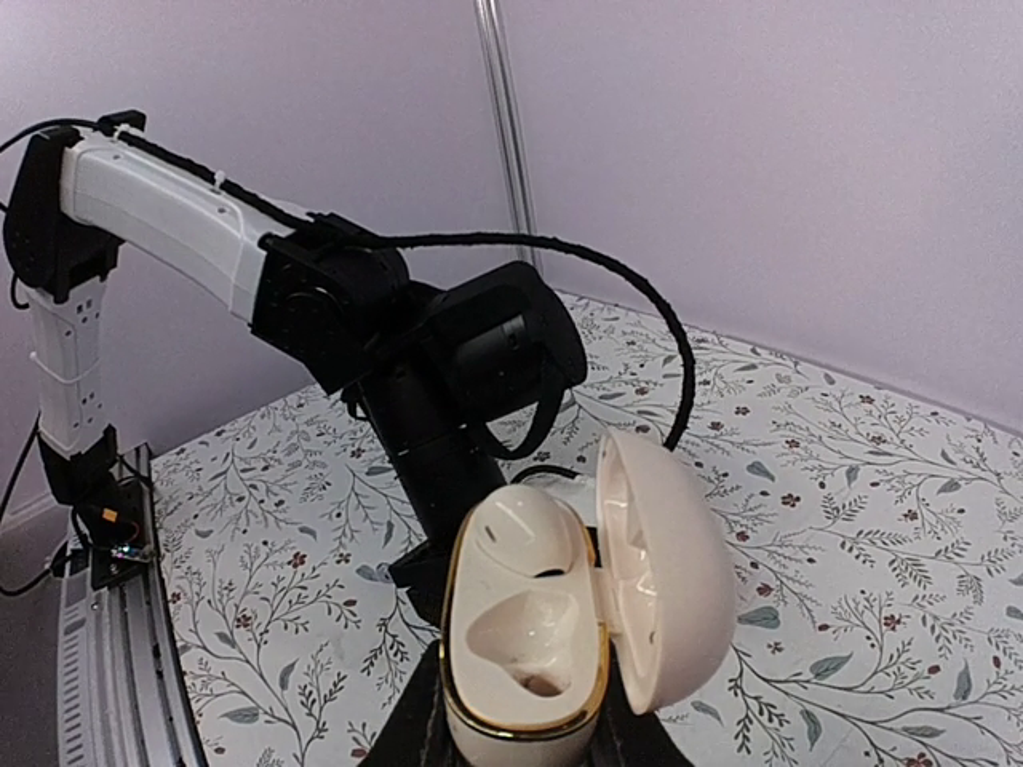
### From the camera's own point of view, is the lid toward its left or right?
right

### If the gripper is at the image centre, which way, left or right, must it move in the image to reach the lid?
right

